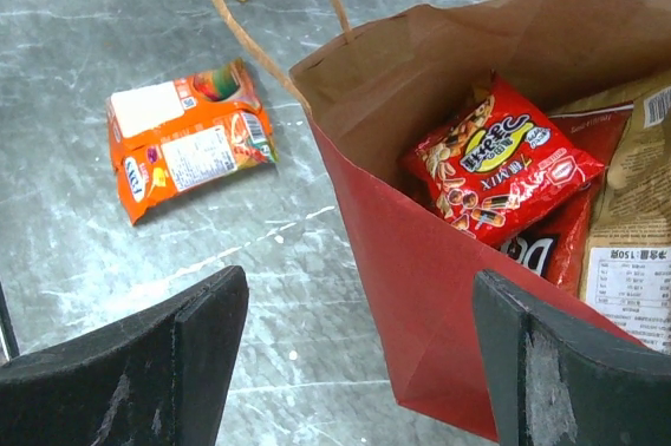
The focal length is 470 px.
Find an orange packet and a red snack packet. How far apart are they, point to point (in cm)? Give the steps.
Orange packet: at (186, 136), depth ≈ 44.9 cm
Red snack packet: at (505, 165), depth ≈ 31.7 cm
Offset in the image plane ≈ 27.6 cm
Depth offset = 44.9 - 31.7 = 13.2 cm
Straight-line distance = √(offset in the image plane² + depth offset²) = √(27.6² + 13.2²) = 30.6 cm
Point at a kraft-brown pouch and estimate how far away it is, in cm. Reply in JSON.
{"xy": [652, 212], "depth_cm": 28.0}
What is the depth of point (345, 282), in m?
0.452
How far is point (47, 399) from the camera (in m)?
0.060
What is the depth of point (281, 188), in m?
0.476
